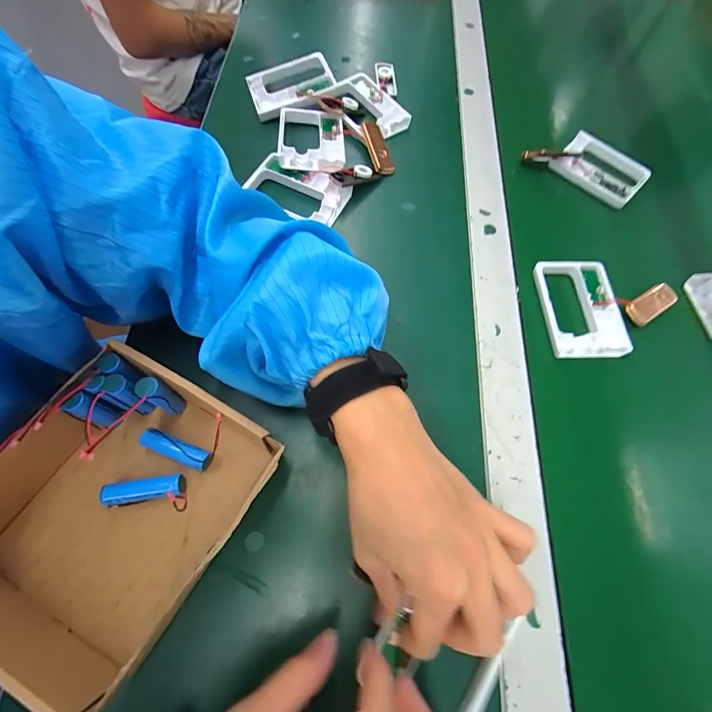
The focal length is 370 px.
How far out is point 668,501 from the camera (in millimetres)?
338

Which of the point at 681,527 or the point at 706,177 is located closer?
the point at 681,527

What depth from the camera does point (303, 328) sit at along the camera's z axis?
204 millimetres

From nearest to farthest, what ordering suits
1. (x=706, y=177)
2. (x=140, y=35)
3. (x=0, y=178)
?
(x=0, y=178) < (x=140, y=35) < (x=706, y=177)

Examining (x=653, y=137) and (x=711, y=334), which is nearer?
(x=711, y=334)

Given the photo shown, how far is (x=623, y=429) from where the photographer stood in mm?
361

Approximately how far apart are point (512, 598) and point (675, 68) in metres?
1.27

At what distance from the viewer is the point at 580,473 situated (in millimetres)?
389

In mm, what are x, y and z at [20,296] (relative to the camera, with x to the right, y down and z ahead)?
(-176, -31, 193)

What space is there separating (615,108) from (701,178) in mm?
301

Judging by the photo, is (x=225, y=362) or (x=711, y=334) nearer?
(x=225, y=362)

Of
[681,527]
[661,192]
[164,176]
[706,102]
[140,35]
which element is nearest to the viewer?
[164,176]

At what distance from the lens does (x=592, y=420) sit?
37.7 cm

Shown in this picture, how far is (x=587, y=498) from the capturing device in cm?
38.3

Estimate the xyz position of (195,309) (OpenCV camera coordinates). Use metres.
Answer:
(-0.117, -0.034, 0.268)

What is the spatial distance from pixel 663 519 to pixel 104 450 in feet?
1.57

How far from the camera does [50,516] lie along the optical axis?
9.86 inches

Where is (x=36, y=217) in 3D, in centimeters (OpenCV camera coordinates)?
(-15.2, -6.6, 17.5)

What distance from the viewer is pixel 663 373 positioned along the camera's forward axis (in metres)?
0.33

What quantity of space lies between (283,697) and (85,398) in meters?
0.20

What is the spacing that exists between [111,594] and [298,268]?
0.786 ft

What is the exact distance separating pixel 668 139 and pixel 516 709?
4.468 ft

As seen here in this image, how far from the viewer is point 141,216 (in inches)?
8.29
